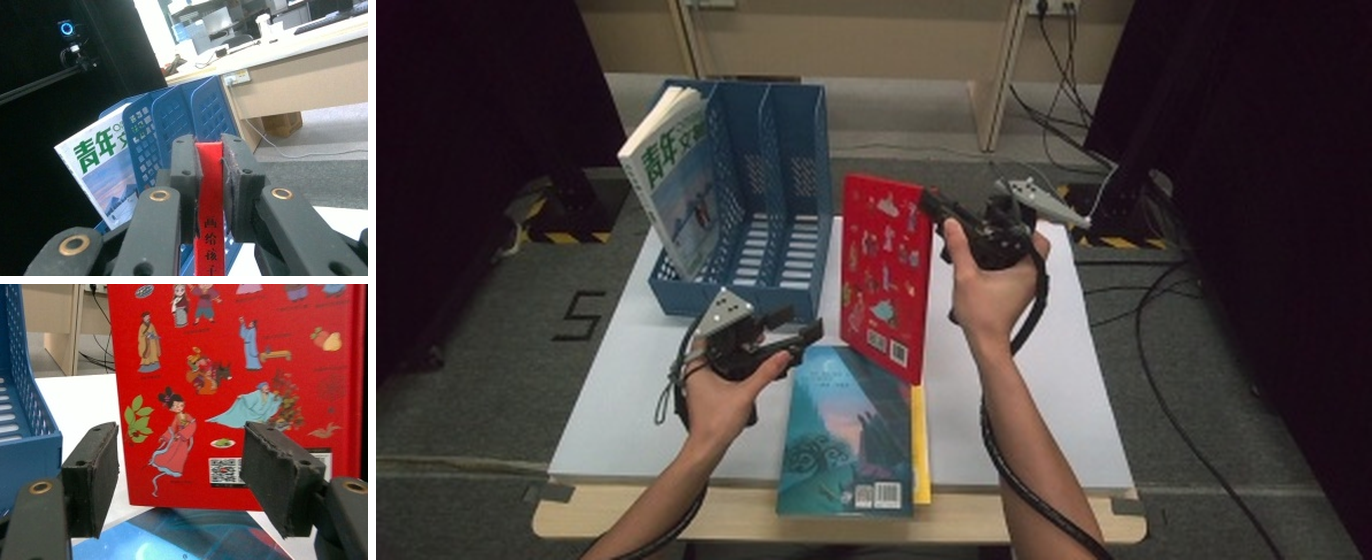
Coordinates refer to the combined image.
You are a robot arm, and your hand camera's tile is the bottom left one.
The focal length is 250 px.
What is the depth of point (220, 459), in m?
0.198
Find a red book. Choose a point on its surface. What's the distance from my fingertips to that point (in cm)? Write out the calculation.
Where the fingertips would meet: pixel (181, 439), depth ~ 11.4 cm
Red book: pixel (238, 370), depth ~ 18.3 cm
Ahead = object depth - fingertip depth = 18.3 - 11.4 = 6.9 cm
Right of the fingertips ~ 4.8 cm
Down from the fingertips ~ -4.5 cm
Total distance = sqrt(ahead**2 + right**2 + down**2) = sqrt(6.9**2 + 4.8**2 + (-4.5)**2) = 9.5 cm
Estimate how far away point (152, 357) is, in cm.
19.7
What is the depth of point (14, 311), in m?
0.275
